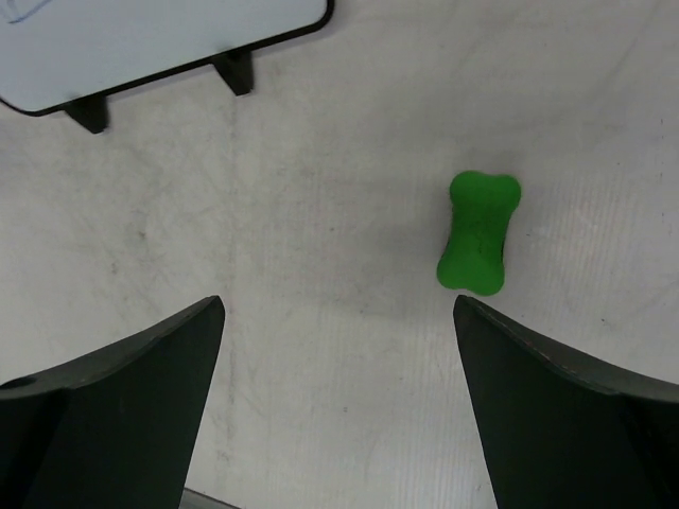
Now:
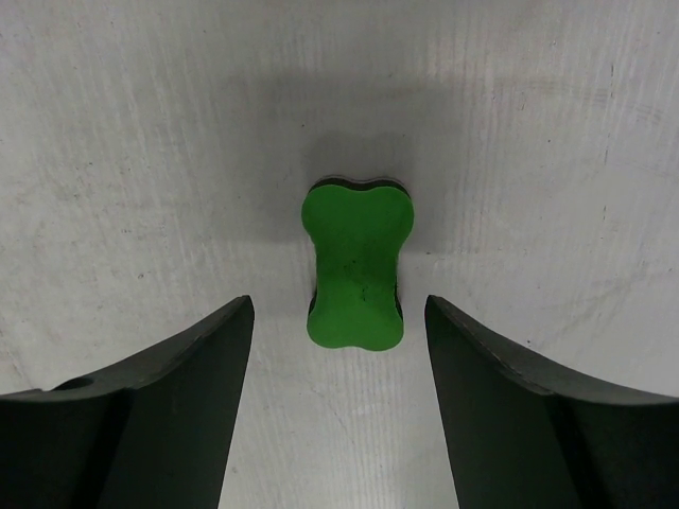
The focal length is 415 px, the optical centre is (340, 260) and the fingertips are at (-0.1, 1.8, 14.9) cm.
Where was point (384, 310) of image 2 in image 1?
[493, 263]
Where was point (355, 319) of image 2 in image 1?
[471, 266]
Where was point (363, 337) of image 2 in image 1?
[474, 283]
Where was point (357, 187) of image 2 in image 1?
[486, 174]
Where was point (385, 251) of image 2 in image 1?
[500, 217]
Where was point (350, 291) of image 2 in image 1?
[471, 243]
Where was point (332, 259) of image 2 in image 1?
[463, 220]
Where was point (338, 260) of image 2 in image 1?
[466, 220]
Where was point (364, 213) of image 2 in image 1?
[489, 190]
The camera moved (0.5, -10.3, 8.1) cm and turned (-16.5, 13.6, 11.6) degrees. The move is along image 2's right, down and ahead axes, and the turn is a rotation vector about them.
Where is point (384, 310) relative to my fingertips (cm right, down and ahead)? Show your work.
Match in image 1: (493, 263)
Lens distortion: small
With the camera's turn undone = (493, 263) rotated by (16.5, -13.6, -11.6) degrees = (378, 123)
Shift in y = 123 - 310 = -187 px
Pixels from centre = 123 - 260 = -137 px
Depth = (focal length * move down - pixels from centre * move ahead) / shift = (415 * (-10.3) - (-137) * 8.1) / (-187) = (-4274.5 - (-1109.7)) / (-187) = -3164.8 / (-187) = 16.9 cm
Right of the camera = (x - centre x) * depth / focal length = (384 - 340) * 16.9 / 415 = 1.8 cm
Down from the camera = (y - centre y) * depth / focal length = (310 - 260) * 16.9 / 415 = 2.0 cm
Offset = (right, down, depth) - fingertips = (1.8, 2.0, 16.9) - (-0.1, 1.8, 14.9) = (1.9, 0.2, 2.0) cm
Between the fingers? maybe
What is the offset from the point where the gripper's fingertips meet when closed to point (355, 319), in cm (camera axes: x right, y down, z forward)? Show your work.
Match in image 1: (471, 266)
Lens distortion: small
With the camera's turn undone = (471, 266) rotated by (16.5, -13.6, -11.6) degrees = (358, 129)
Shift in y = 129 - 319 = -190 px
Pixels from centre = 129 - 260 = -131 px
Depth = (focal length * move down - pixels from centre * move ahead) / shift = (415 * (-10.3) - (-131) * 8.1) / (-190) = (-4274.5 - (-1061.1)) / (-190) = -3213.4 / (-190) = 16.9 cm
Right of the camera = (x - centre x) * depth / focal length = (355 - 340) * 16.9 / 415 = 0.6 cm
Down from the camera = (y - centre y) * depth / focal length = (319 - 260) * 16.9 / 415 = 2.4 cm
Offset = (right, down, depth) - fingertips = (0.6, 2.4, 16.9) - (-0.1, 1.8, 14.9) = (0.7, 0.6, 2.0) cm
Between the fingers? no
